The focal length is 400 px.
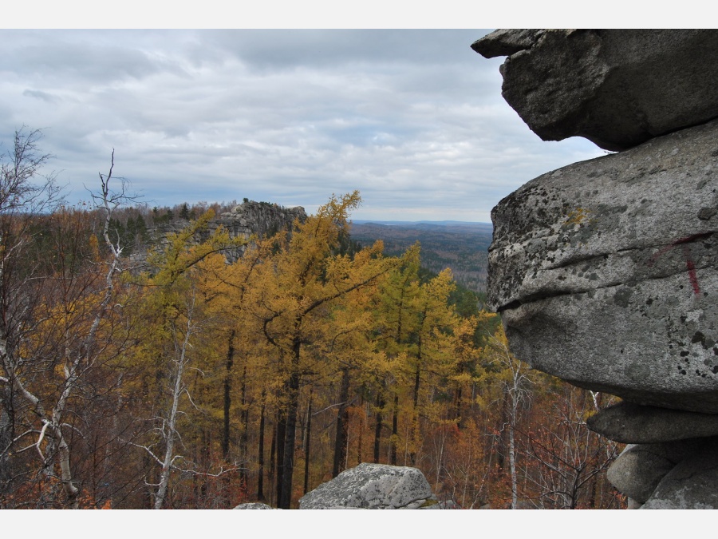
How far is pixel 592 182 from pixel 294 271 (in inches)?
378

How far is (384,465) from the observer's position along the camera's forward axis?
9.90 m

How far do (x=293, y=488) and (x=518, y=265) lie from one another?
24.3 metres

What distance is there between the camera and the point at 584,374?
3.90 m

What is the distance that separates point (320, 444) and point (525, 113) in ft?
97.5

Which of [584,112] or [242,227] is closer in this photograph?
[584,112]

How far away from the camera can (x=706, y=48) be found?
12.2 feet

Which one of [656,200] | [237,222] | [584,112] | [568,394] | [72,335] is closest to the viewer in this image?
[656,200]

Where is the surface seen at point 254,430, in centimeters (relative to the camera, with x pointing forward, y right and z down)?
(2673, -698, 1068)

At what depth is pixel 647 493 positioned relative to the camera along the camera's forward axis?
203 inches

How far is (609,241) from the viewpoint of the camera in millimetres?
3791

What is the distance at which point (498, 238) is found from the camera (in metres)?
4.87

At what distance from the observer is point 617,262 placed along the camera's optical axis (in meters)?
3.71

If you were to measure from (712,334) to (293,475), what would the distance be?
25.8 metres

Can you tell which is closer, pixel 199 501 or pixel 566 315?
pixel 566 315

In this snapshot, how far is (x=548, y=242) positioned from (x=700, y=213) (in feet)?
4.07

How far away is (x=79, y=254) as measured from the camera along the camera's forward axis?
348 inches

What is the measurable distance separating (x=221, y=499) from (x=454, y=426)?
1317 centimetres

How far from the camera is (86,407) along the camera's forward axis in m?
8.41

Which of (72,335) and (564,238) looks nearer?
(564,238)

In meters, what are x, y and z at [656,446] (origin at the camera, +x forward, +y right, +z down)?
(5.17, 3.83, 2.28)

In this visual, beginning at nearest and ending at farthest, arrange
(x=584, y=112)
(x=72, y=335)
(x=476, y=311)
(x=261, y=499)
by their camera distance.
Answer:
(x=584, y=112)
(x=72, y=335)
(x=261, y=499)
(x=476, y=311)

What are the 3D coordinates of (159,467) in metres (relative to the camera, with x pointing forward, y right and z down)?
(15.22, -7.54, 7.50)
